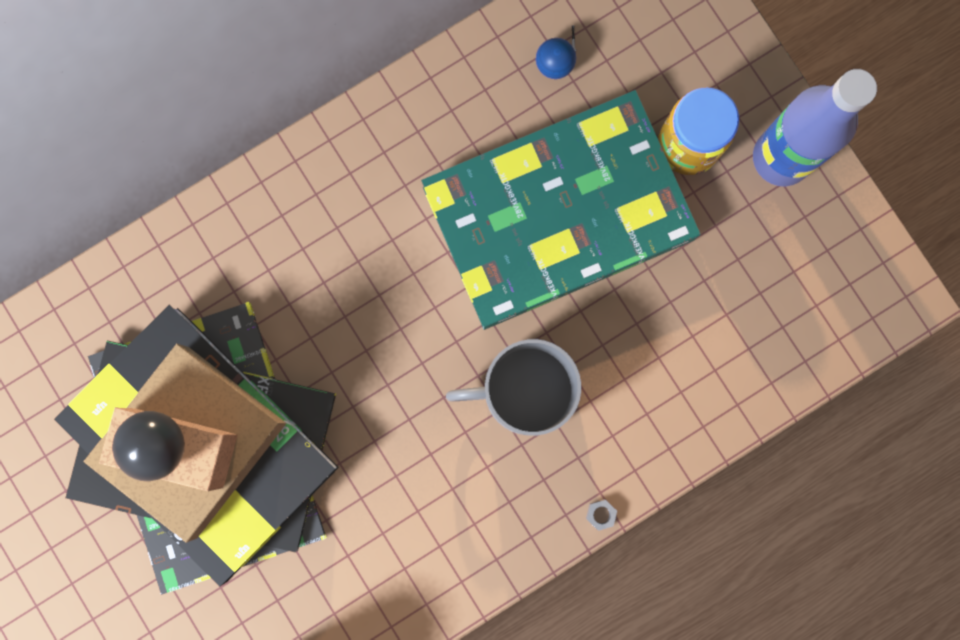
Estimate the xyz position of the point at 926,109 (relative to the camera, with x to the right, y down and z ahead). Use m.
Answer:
(0.724, -0.342, 1.903)

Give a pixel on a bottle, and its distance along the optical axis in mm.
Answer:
(812, 129), 996 mm

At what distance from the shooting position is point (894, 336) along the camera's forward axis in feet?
3.738

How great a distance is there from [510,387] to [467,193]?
19.1 centimetres

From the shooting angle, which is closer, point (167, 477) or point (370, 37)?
point (167, 477)

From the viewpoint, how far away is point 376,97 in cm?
116.4

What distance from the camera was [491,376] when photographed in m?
1.133

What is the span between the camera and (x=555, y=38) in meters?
1.137

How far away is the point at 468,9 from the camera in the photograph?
179.0cm

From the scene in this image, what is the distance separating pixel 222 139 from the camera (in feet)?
5.538

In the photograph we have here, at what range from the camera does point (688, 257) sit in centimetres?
114.7

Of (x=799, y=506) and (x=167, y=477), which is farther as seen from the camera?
(x=799, y=506)

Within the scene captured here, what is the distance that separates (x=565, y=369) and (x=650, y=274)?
0.411 ft

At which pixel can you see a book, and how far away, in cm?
(560,209), 111.6 cm

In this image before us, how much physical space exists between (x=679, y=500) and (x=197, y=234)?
3.222 feet

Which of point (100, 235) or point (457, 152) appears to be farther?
point (100, 235)

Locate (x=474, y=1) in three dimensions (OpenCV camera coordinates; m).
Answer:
(-0.008, -0.481, 1.773)

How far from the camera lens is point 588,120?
1.124 meters

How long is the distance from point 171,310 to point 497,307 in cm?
30.3
